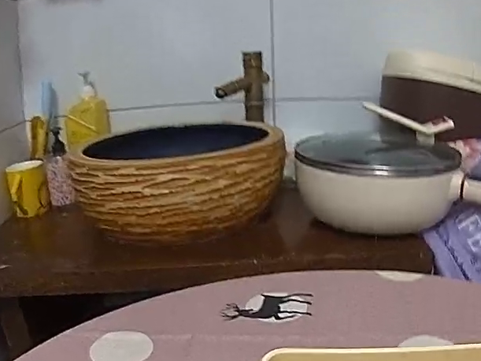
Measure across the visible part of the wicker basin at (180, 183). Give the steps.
Physical size ≈ 33.6 cm
Opposite edges: (76, 194), (283, 173)
Apparent size = √((283 − 76)² + (194 − 173)²) = 208 px
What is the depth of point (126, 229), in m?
0.72
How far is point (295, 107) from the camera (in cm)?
107.6
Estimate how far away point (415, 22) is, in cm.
102.0
